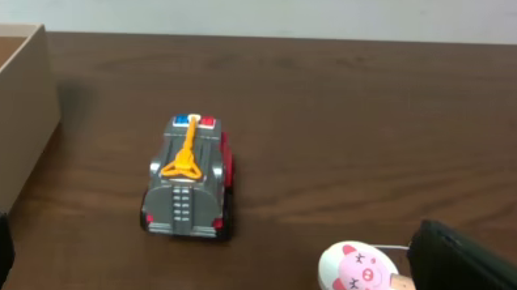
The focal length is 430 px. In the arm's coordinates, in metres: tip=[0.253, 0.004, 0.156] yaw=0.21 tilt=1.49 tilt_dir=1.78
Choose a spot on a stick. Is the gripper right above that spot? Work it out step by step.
Stick: pixel (403, 288)
Spot straight below the gripper: below the picture
Gap right in the picture ≈ 0.116 m
Gap up in the picture ≈ 0.103 m
Picture right, in the arm's axes = (cos(yaw), sin(yaw)) = (cos(0.21), sin(0.21)) = (0.978, 0.208)
Picture up, in the arm's axes = (-sin(yaw), cos(yaw)) = (-0.208, 0.978)
Move = gap right * picture right + gap up * picture up = 0.116 * (0.978, 0.208) + 0.103 * (-0.208, 0.978) = (0.092, 0.125) m
New position = tip + move = (0.253, 0.004) + (0.092, 0.125) = (0.345, 0.129) m
Distance to move = sqrt(0.092^2 + 0.125^2) = 0.155 m
Lined up (within 0.02 m)? 0.155 >= 0.02, so no
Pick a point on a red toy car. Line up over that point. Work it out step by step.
Red toy car: pixel (190, 182)
Spot straight below the gripper: below the picture
Gap right in the picture ≈ -0.015 m
Gap up in the picture ≈ 0.147 m
Picture right, in the arm's axes = (cos(yaw), sin(yaw)) = (cos(0.21), sin(0.21)) = (0.978, 0.208)
Picture up, in the arm's axes = (-sin(yaw), cos(yaw)) = (-0.208, 0.978)
Move = gap right * picture right + gap up * picture up = -0.015 * (0.978, 0.208) + 0.147 * (-0.208, 0.978) = (-0.045, 0.141) m
New position = tip + move = (0.253, 0.004) + (-0.045, 0.141) = (0.208, 0.145) m
Distance to move = sqrt((-0.045)^2 + 0.141^2) = 0.148 m
Lined up before moving (within 0.02 m)? 0.148 >= 0.02, so no
